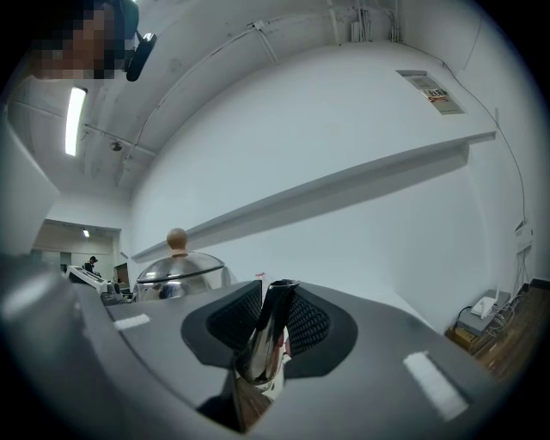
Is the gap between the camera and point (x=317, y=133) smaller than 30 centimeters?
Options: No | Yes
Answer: No
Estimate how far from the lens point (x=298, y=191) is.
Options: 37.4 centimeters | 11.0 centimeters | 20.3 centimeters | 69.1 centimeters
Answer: 69.1 centimeters
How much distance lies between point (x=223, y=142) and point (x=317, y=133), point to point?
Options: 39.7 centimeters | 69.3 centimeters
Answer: 69.3 centimeters
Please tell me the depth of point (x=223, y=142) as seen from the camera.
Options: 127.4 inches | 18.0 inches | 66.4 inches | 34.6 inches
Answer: 34.6 inches
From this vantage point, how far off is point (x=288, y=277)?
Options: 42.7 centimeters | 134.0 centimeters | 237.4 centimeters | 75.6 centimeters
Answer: 75.6 centimeters
